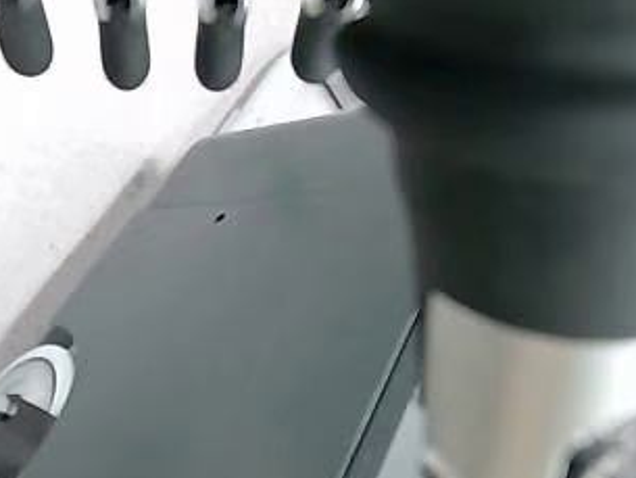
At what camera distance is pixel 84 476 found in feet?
1.322

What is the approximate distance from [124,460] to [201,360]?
0.084m

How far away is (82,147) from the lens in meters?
0.685

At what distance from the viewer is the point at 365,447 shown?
12.81 inches

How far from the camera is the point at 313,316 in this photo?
0.413 metres

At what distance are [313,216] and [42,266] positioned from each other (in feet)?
1.047

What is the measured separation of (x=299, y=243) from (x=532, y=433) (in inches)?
16.04

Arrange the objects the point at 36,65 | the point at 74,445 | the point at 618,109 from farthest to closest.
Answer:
the point at 74,445 → the point at 36,65 → the point at 618,109

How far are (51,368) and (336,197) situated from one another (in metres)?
0.283

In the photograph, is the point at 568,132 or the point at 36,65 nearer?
the point at 568,132

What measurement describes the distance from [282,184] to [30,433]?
0.949 ft

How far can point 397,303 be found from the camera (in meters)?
0.388

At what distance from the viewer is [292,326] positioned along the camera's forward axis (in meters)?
0.413

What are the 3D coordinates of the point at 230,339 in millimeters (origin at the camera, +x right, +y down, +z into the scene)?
(-60, 68, 434)

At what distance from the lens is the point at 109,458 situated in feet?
1.332

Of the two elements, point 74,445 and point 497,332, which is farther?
point 74,445

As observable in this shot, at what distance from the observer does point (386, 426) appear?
329 millimetres

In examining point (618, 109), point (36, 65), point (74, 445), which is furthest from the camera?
point (74, 445)

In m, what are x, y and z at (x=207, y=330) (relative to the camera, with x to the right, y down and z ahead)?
(-0.079, 0.066, 0.455)

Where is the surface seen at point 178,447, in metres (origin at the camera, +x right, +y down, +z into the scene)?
(-0.086, 0.129, 0.384)

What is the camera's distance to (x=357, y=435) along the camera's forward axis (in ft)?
1.091

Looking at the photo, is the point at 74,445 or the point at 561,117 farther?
the point at 74,445

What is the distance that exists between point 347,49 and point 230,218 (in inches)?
19.20
